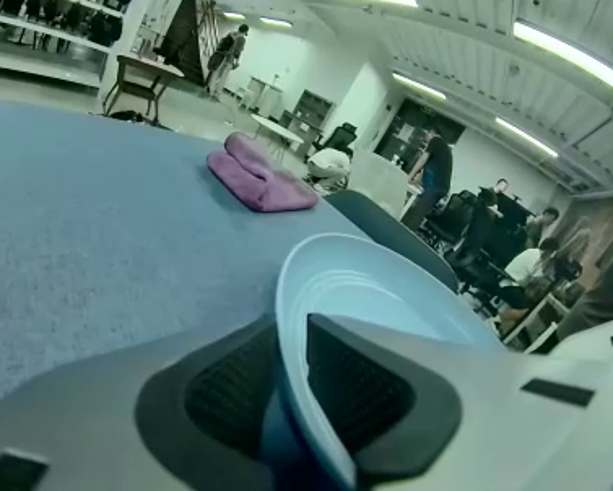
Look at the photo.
depth of the surface at (381, 106): 3.92m
depth of the surface at (184, 64): 3.36m
sensor-to-surface at (313, 75) distance: 3.61m
the surface at (456, 217) distance from viewpoint: 2.96m
